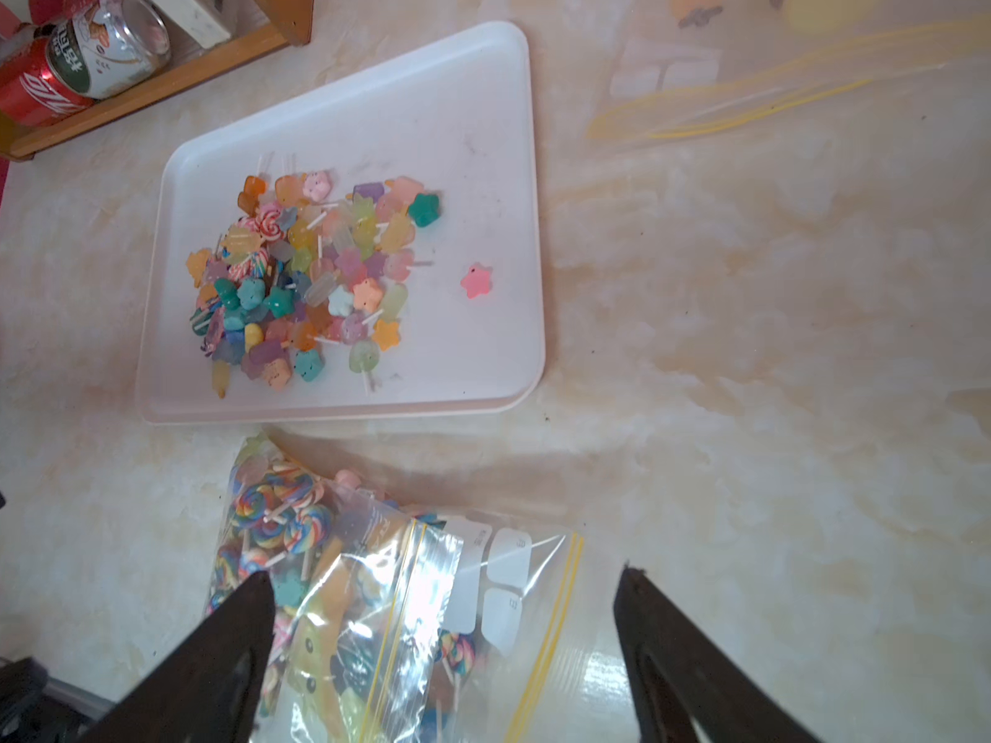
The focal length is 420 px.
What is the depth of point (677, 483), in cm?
22.9
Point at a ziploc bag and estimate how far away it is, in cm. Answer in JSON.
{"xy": [360, 566], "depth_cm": 23.5}
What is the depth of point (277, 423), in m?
0.341
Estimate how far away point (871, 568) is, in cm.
19.4
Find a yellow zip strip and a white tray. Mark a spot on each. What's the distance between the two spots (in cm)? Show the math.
Yellow zip strip: at (546, 654), depth ≈ 23.8 cm
White tray: at (431, 117), depth ≈ 33.2 cm
Difference in the image plane ≈ 34.3 cm
Depth difference = 33.2 - 23.8 = 9.4 cm
Total distance = √(difference in the image plane² + depth difference²) = √(34.3² + 9.4²) = 35.6 cm
